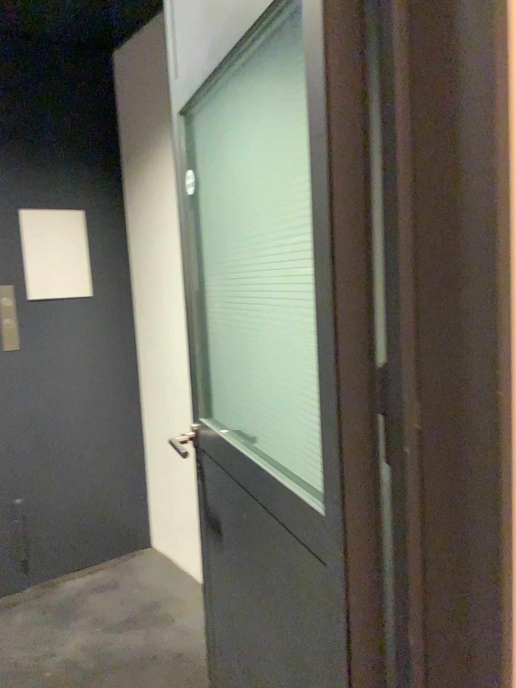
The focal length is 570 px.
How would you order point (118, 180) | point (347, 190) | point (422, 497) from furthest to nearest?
point (118, 180), point (347, 190), point (422, 497)

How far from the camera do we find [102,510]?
118 inches

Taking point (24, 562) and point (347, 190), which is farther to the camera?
point (24, 562)

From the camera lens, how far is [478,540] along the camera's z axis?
0.69m

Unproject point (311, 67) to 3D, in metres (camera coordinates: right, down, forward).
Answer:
(0.07, -0.39, 0.81)

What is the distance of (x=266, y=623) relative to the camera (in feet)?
3.80

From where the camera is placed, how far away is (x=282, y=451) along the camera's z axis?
3.44ft

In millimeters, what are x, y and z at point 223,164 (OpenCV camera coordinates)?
(-75, -373, 1200)

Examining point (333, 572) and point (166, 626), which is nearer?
point (333, 572)

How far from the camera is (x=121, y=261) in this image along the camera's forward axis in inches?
117

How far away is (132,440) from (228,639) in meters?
1.76

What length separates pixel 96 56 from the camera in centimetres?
282

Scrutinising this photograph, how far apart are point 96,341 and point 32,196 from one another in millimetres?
763

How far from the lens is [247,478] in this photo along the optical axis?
3.90ft

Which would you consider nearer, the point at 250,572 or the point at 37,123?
the point at 250,572

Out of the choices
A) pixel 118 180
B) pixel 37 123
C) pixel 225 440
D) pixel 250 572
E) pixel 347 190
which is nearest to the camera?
pixel 347 190

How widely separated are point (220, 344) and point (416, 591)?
70cm

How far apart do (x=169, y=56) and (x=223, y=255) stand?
1.80ft

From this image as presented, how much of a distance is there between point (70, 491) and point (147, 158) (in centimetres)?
168

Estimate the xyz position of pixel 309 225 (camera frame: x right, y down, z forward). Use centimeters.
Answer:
(7, -17, 85)

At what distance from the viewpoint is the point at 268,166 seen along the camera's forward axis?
979 mm

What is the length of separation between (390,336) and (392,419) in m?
0.11

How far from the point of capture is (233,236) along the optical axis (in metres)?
1.17
